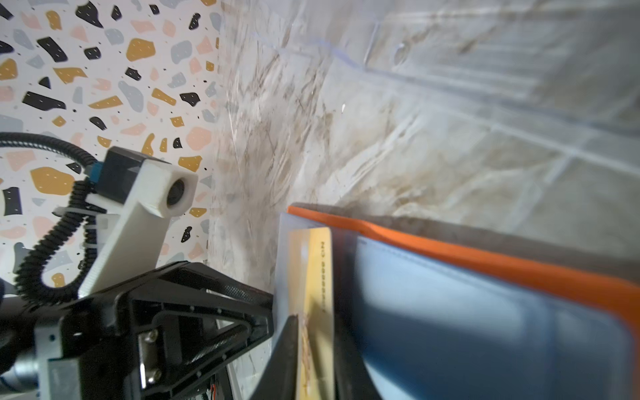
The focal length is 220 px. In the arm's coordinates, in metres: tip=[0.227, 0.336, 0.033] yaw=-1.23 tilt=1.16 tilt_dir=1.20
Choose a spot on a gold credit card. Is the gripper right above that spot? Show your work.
Gold credit card: pixel (315, 270)
Where the gripper would land: (313, 326)
Offset right in the image ~ 0.005 m
Offset up in the image ~ 0.022 m
Image right, in the arm's axes = (cos(yaw), sin(yaw)) = (cos(-1.23), sin(-1.23)) = (0.334, -0.942)
Image up, in the arm's axes = (-sin(yaw), cos(yaw)) = (0.942, 0.334)
Move = offset right * image right + offset up * image up = 0.005 * (0.334, -0.942) + 0.022 * (0.942, 0.334) = (0.022, 0.003) m
Goal = tip + move = (0.227, 0.336) + (0.022, 0.003) = (0.249, 0.339) m
Length of the move = sqrt(0.022**2 + 0.003**2) = 0.022 m
Lined up (within 0.02 m)? 0.022 >= 0.02, so no
